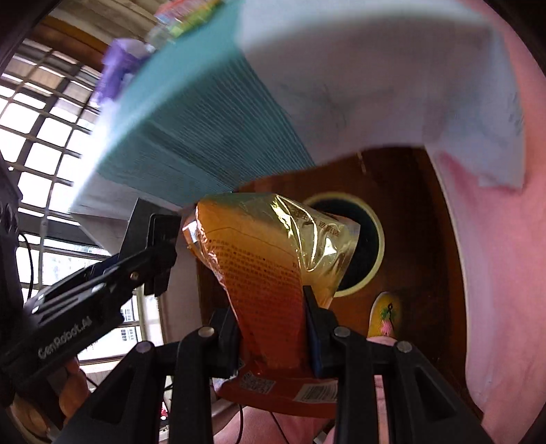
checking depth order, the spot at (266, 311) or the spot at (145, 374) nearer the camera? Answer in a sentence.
Looking at the spot at (266, 311) and the spot at (145, 374), the camera sits closer to the spot at (145, 374).
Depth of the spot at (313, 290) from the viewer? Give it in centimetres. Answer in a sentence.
The camera is separated from the spot at (313, 290) by 11.6 cm.
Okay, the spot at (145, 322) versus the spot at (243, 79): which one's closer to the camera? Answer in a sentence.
Of the spot at (145, 322) and the spot at (243, 79), the lower depth value goes to the spot at (243, 79).
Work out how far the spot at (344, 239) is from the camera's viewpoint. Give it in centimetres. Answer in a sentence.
The distance from the camera to the spot at (344, 239) is 13.1 cm.
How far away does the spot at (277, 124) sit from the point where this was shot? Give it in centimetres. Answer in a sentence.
In this image, the depth of the spot at (277, 124) is roughly 16.0 cm.
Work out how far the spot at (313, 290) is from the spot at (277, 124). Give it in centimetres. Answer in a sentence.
In the real scene, the spot at (313, 290) and the spot at (277, 124) are separated by 12.8 cm, point to point.
